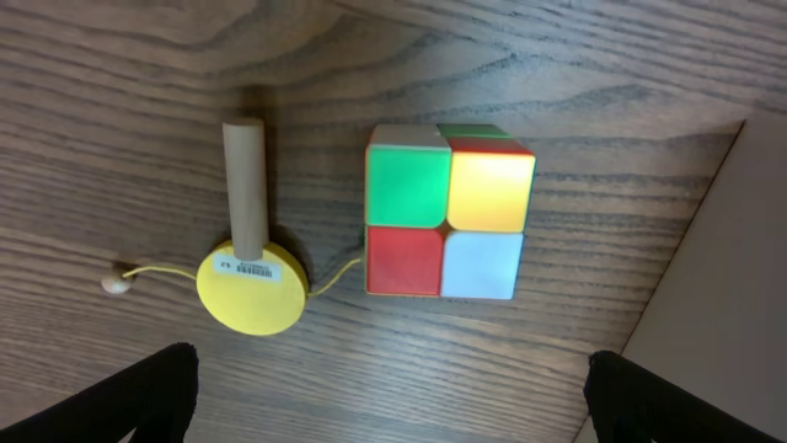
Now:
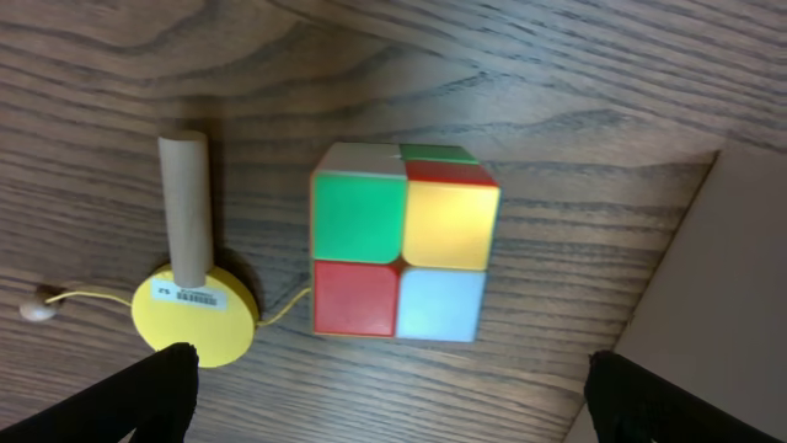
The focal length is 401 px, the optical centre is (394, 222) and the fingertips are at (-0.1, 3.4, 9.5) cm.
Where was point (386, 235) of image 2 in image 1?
[433, 202]
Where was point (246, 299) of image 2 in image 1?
[298, 271]
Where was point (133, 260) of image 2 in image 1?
[197, 238]
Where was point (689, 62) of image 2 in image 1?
[714, 36]
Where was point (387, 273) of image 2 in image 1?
[434, 237]
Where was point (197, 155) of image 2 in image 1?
[256, 139]
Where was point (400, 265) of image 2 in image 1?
[445, 229]
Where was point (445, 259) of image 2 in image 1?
[486, 222]
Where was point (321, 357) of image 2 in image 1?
[365, 326]
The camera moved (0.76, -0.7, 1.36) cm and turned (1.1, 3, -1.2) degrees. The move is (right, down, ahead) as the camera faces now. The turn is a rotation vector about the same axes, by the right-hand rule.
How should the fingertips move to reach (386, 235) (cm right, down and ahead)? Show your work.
Match in image 1: (433, 202)
Lens distortion: small
Without the rotation = (433, 202) rotated by (-1.1, -3, 1.2) degrees = (412, 210)
Disparity in x = 412 − 386 = 26 px
Pixels from centre = 412 − 394 = 18 px
Depth = (focal length × move right − pixels from centre × move ahead) / disparity = (401 × 0.76 − 18 × 1.36) / 26 = (304.76 − 24.48) / 26 = 280.28 / 26 = 10.8 cm
Right of the camera = (x − centre x) × depth / focal length = (386 − 394) × 10.8 / 401 = -0.2 cm
Down from the camera = (y − centre y) × depth / focal length = (235 − 222) × 10.8 / 401 = 0.4 cm
Offset = (right, down, depth) − fingertips = (-0.2, 0.4, 10.8) − (-0.1, 3.4, 9.5) = (-0.1, -3.0, 1.3) cm
Would closing now pinch that exact spot? no
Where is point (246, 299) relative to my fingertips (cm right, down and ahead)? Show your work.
Match in image 1: (298, 271)
Lens distortion: small
Without the rotation = (298, 271) rotated by (-1.1, -3, 1.2) degrees = (274, 277)
Disparity in x = 274 − 246 = 28 px
Pixels from centre = 274 − 394 = -120 px
Depth = (focal length × move right − pixels from centre × move ahead) / disparity = (401 × 0.76 − (-120) × 1.36) / 28 = (304.76 − (-163.2)) / 28 = 467.96 / 28 = 16.7 cm
Right of the camera = (x − centre x) × depth / focal length = (246 − 394) × 16.7 / 401 = -6.2 cm
Down from the camera = (y − centre y) × depth / focal length = (299 − 222) × 16.7 / 401 = 3.2 cm
Offset = (right, down, depth) − fingertips = (-6.2, 3.2, 16.7) − (-0.1, 3.4, 9.5) = (-6.1, -0.2, 7.2) cm
Would closing now pinch that exact spot? no
